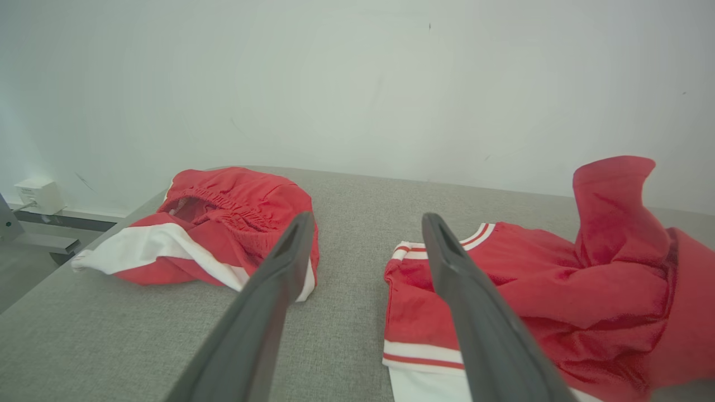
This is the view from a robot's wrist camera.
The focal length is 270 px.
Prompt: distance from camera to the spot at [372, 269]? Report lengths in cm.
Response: The spot at [372, 269] sits about 26.2 cm away.

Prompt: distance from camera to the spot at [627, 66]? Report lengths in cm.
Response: The spot at [627, 66] sits about 52.0 cm away.

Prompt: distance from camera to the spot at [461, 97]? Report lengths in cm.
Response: The spot at [461, 97] sits about 57.0 cm away.

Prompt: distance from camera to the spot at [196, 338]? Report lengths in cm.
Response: The spot at [196, 338] sits about 20.1 cm away.

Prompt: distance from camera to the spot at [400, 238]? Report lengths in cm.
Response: The spot at [400, 238] sits about 30.4 cm away.

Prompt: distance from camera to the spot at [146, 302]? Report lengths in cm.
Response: The spot at [146, 302] sits about 22.2 cm away.

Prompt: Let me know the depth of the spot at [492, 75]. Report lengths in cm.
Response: Its depth is about 54.5 cm.

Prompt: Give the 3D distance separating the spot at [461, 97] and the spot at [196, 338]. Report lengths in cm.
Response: Roughly 60.9 cm.

